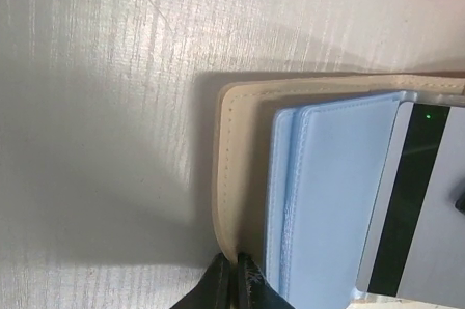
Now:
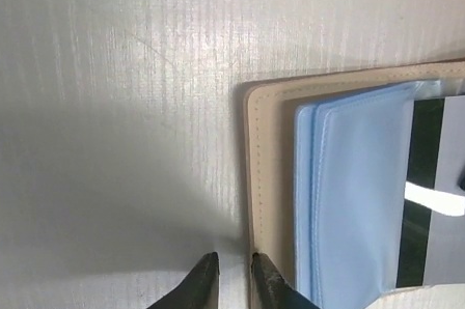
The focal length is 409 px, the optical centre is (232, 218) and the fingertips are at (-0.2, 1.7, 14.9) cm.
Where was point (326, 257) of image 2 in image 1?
[297, 260]
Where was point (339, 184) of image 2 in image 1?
[317, 185]
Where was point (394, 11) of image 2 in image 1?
[400, 12]
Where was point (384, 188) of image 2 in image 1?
[364, 196]
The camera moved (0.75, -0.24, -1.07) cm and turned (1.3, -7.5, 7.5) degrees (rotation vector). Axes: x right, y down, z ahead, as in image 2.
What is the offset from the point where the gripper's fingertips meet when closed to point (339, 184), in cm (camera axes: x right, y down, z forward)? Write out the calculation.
Match in image 1: (317, 185)
Lens distortion: small
Without the rotation = (317, 185) rotated by (-1.3, 7.5, -7.5) degrees = (370, 179)
Disparity in x = 370 - 339 = 31 px
Pixels from centre = 370 - 232 = 138 px
Depth = (focal length * move right - pixels from centre * move ahead) / disparity = (409 * 0.75 - 138 * (-1.07)) / 31 = (306.75 - (-147.66)) / 31 = 454.41 / 31 = 14.7 cm
Right of the camera = (x - centre x) * depth / focal length = (339 - 232) * 14.7 / 409 = 3.8 cm
Down from the camera = (y - centre y) * depth / focal length = (184 - 218) * 14.7 / 409 = -1.2 cm
From the fingertips = (right, down, depth) - fingertips = (3.8, -1.2, 14.7) - (-0.2, 1.7, 14.9) = (4.0, -2.9, -0.2) cm
Between the fingers? no
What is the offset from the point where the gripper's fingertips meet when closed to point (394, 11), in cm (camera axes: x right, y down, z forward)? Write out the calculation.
Match in image 1: (400, 12)
Lens distortion: small
Without the rotation = (400, 12) rotated by (-1.3, 7.5, -7.5) degrees = (434, -13)
Disparity in x = 434 - 394 = 40 px
Pixels from centre = 434 - 232 = 202 px
Depth = (focal length * move right - pixels from centre * move ahead) / disparity = (409 * 0.75 - 202 * (-1.07)) / 40 = (306.75 - (-216.14)) / 40 = 522.89 / 40 = 13.1 cm
Right of the camera ~ 5.4 cm
Down from the camera ~ -6.8 cm
From the fingertips = (right, down, depth) - fingertips = (5.4, -6.8, 13.1) - (-0.2, 1.7, 14.9) = (5.6, -8.5, -1.8) cm
Between the fingers? no
